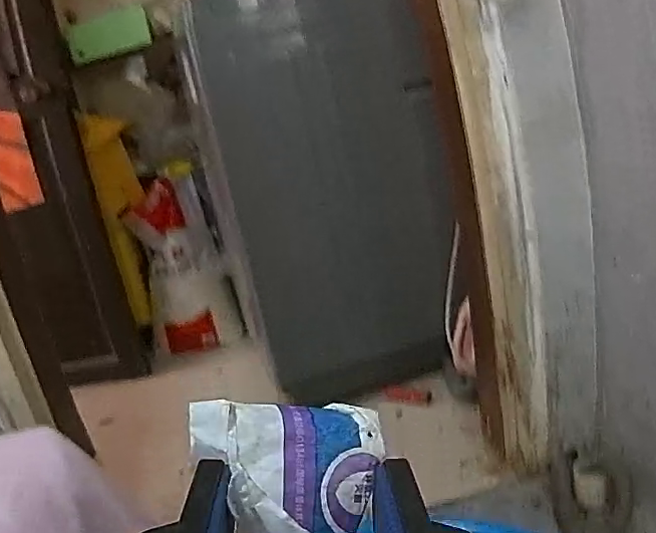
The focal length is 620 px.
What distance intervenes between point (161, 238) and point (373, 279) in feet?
2.24

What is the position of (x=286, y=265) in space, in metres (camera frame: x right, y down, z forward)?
(-0.077, -0.002, 1.139)

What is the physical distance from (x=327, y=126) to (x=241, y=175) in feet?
0.58

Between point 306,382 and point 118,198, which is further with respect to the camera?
point 118,198

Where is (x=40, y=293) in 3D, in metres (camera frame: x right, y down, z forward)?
(-0.739, 0.061, 1.471)

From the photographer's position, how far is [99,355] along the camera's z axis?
1.55 m

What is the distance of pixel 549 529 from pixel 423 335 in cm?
51.6

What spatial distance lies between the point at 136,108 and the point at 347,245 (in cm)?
83.7

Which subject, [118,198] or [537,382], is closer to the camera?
[537,382]

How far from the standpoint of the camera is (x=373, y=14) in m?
1.06

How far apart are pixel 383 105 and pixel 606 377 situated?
610 millimetres

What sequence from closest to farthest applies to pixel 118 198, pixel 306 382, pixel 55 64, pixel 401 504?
pixel 401 504 < pixel 306 382 < pixel 55 64 < pixel 118 198

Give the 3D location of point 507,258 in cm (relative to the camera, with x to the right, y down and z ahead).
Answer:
(24.7, -1.3, 82.8)

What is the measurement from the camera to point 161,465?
3.870 feet

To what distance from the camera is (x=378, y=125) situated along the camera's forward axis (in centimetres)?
111.3

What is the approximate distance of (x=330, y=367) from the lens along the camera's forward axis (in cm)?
122.0

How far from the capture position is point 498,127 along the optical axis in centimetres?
76.4

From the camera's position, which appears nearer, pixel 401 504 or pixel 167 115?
pixel 401 504

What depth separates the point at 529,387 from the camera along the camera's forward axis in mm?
877

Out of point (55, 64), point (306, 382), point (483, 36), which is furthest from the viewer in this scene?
point (55, 64)

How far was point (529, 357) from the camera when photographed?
860mm

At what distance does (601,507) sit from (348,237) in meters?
0.65

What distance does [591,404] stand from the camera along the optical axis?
0.89 metres
